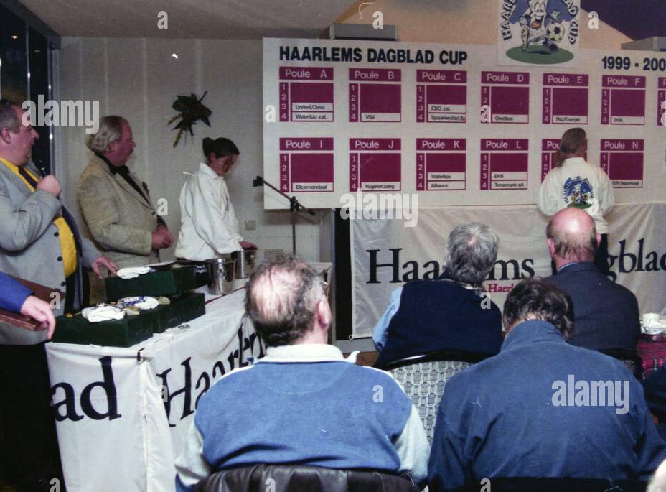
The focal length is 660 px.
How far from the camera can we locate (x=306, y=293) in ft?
4.60

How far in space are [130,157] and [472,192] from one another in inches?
112

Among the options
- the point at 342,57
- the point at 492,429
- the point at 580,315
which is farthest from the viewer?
the point at 342,57

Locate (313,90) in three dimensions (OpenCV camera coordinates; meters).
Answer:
(-0.14, -1.15, 4.88)

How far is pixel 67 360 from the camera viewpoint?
231 centimetres

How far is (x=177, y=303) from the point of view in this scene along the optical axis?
8.49 ft

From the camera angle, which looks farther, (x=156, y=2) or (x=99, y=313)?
(x=156, y=2)

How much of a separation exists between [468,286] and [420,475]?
96 centimetres

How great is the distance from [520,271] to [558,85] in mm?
1534

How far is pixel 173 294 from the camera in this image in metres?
2.69

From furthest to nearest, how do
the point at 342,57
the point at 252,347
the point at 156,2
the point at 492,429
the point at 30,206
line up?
1. the point at 342,57
2. the point at 156,2
3. the point at 252,347
4. the point at 30,206
5. the point at 492,429

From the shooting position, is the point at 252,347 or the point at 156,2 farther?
the point at 156,2

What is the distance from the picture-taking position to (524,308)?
1540 mm

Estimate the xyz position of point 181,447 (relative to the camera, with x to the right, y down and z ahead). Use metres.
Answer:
(-0.56, 0.75, 2.50)

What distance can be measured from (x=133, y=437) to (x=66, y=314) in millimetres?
490

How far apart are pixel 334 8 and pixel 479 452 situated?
360 cm

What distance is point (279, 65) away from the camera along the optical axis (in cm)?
484

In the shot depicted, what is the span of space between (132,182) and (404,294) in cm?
211

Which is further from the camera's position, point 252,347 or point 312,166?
point 312,166

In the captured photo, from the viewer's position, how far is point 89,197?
341 centimetres

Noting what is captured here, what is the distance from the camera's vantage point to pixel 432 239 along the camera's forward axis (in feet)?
16.4

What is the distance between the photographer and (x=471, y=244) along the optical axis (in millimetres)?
2184

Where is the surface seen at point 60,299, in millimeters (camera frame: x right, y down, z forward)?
(-1061, 210, 2657)
